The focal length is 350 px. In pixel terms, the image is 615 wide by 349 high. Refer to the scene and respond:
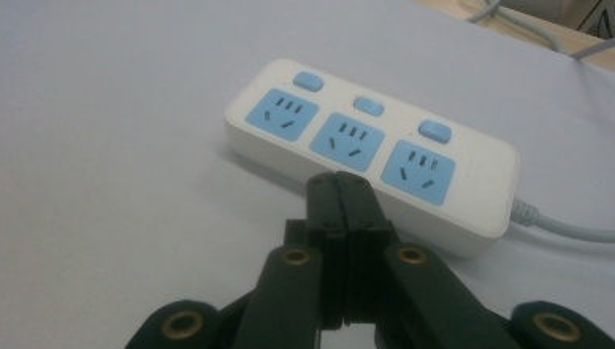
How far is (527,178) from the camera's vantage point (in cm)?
22.9

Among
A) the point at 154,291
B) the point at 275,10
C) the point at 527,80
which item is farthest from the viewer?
the point at 275,10

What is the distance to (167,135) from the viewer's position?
22.6 centimetres

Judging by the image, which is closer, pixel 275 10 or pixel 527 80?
pixel 527 80

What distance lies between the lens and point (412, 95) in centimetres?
26.7

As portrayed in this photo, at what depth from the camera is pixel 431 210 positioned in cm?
17.4

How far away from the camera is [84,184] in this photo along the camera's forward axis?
20.1 cm

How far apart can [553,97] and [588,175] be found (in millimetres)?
77

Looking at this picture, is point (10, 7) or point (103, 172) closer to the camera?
point (103, 172)

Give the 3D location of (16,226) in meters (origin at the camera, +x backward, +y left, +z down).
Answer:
(-0.183, 0.157, 0.028)

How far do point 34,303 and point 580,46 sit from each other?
501 millimetres

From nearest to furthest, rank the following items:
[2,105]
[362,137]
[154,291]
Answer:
[154,291]
[362,137]
[2,105]

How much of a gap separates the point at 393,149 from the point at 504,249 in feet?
0.283

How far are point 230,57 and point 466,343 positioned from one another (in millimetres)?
270

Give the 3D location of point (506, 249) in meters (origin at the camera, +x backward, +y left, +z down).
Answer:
(-0.198, -0.114, 0.043)

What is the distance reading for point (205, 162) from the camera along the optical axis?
21.6cm

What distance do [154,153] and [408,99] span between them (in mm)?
185

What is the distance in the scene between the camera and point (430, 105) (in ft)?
0.860

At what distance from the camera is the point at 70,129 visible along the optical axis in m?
0.223

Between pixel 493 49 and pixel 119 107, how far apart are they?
31.3 centimetres

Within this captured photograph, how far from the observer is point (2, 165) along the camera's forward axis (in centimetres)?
20.3

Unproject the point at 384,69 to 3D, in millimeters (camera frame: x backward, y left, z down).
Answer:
(-283, -63, -86)

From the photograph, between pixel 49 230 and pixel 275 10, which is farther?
pixel 275 10
